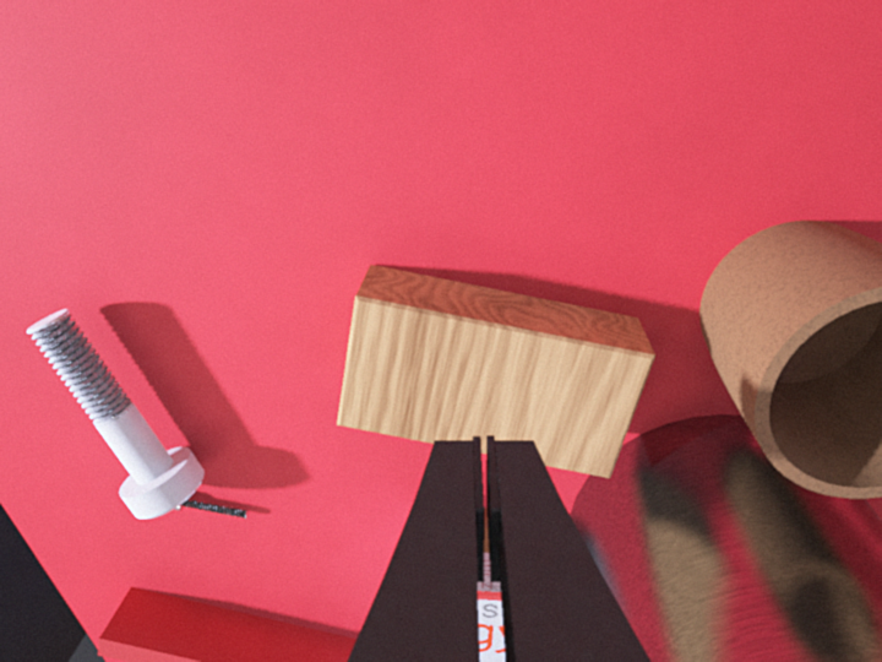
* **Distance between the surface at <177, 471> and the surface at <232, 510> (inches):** 1.2 inches
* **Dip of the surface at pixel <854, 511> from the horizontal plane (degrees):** 90 degrees
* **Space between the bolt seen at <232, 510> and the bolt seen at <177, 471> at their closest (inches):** 0.2 inches
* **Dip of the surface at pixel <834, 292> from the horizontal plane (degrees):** 90 degrees
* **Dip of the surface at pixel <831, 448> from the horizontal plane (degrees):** 89 degrees
